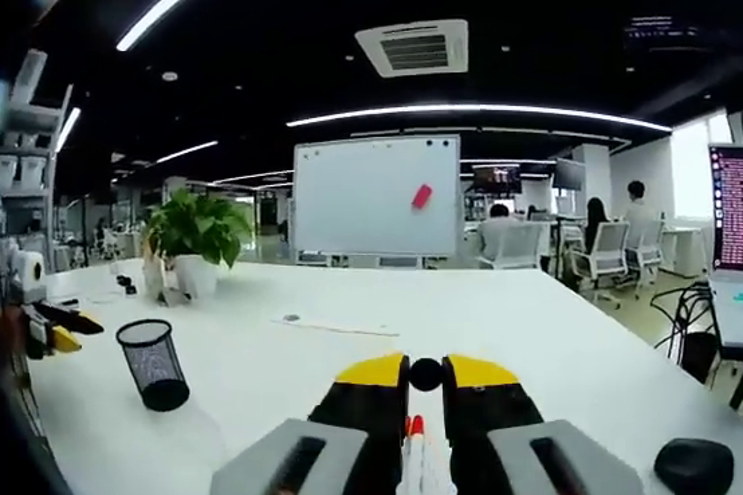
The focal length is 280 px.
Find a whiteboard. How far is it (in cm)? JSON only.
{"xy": [354, 185], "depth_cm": 147.8}
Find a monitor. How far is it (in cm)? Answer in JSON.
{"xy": [569, 176], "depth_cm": 354.9}
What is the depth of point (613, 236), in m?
2.376
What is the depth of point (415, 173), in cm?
144.3
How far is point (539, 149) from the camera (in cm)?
501.4
